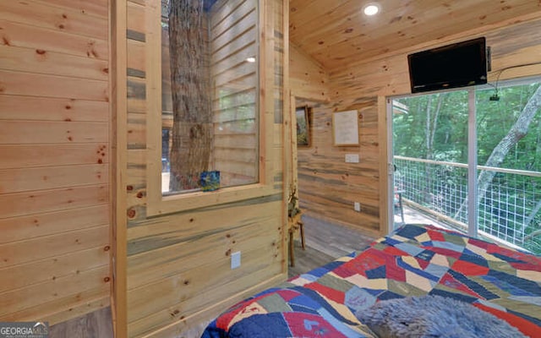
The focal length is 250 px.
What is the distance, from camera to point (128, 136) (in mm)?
1407

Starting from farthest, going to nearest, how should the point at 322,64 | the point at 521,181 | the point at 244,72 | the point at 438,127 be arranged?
the point at 322,64, the point at 438,127, the point at 521,181, the point at 244,72

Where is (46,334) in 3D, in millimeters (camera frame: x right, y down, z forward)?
(-1481, 1095, 1645)

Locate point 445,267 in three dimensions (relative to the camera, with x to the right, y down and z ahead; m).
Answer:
(0.86, 0.48, 1.22)

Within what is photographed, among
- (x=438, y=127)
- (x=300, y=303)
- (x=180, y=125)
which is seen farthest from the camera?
(x=438, y=127)

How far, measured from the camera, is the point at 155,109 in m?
1.49

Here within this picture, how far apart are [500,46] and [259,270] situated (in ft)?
10.00

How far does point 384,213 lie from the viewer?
10.7 feet

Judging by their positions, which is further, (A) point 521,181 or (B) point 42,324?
(A) point 521,181

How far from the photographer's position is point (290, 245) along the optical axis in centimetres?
263

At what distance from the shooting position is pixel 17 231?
5.36 ft

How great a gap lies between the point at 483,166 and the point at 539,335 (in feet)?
7.98

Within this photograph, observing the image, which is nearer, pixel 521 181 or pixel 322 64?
pixel 521 181

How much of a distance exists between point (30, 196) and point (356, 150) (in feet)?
11.3

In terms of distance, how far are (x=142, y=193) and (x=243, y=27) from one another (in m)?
1.55

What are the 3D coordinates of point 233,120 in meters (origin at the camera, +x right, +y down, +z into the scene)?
(-0.31, -0.41, 2.10)

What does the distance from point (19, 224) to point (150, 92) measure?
4.14ft

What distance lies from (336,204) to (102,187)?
3.08 m

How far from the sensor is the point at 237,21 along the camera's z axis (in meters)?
2.05

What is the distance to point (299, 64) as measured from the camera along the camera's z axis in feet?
11.3

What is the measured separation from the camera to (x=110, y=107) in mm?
1857

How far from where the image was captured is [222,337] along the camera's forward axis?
2.73ft

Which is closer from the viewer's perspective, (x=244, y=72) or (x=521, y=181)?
(x=244, y=72)
